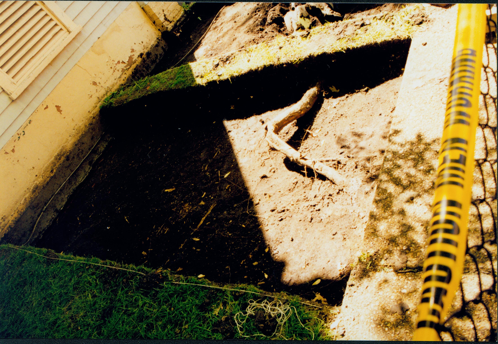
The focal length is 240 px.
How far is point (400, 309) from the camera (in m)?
1.535
